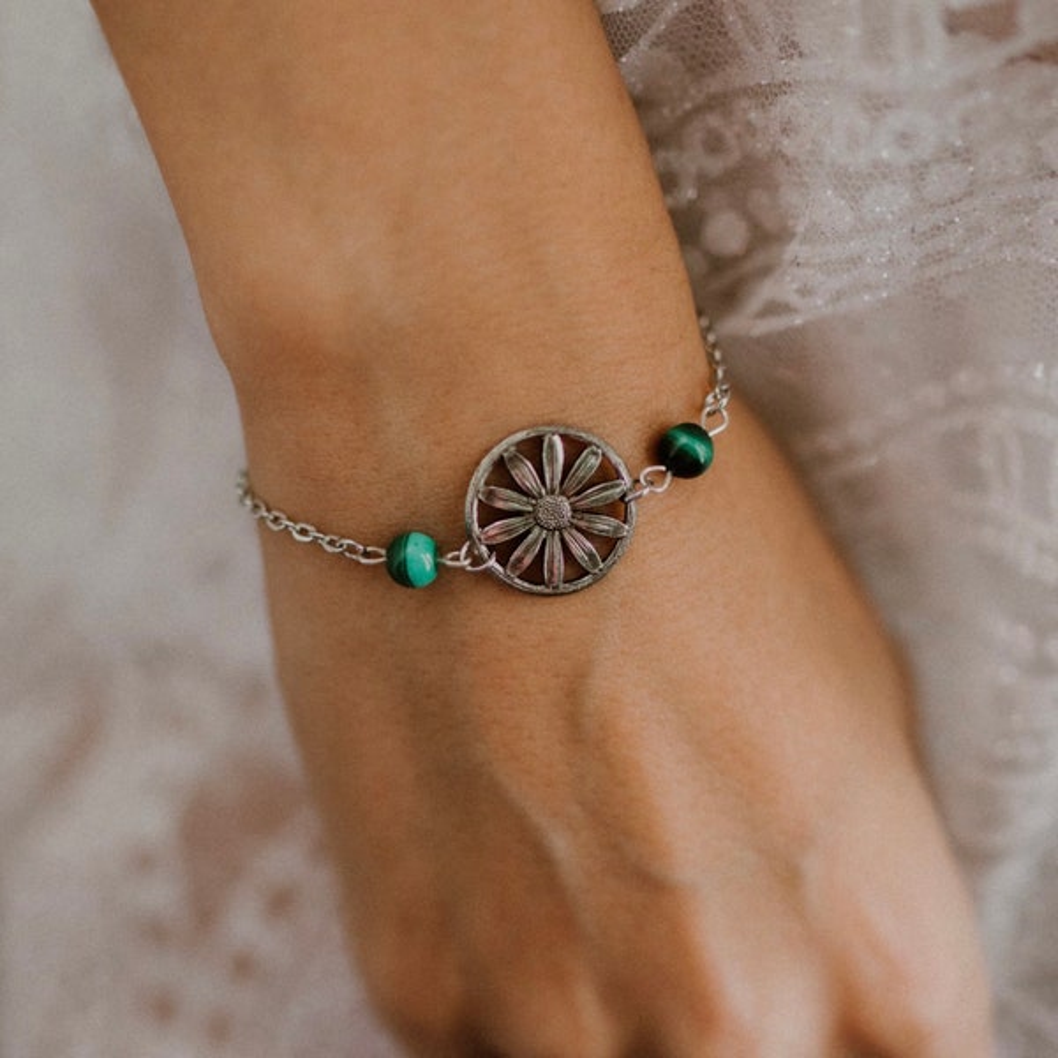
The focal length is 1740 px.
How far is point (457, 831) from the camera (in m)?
0.214
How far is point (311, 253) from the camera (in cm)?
19.3
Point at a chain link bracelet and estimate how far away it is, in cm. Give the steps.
Position in the image: (538, 503)
Opposite edges: (270, 528), (725, 425)
Size in pixels = sqrt((725 - 270)^2 + (528 - 425)^2) = 467 px
Real size ≈ 5.4 cm
Distance from the camera = focal length * real size / size in pixels = 1740 * 5.4 / 467 = 20.1 cm
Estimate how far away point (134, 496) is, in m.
0.254
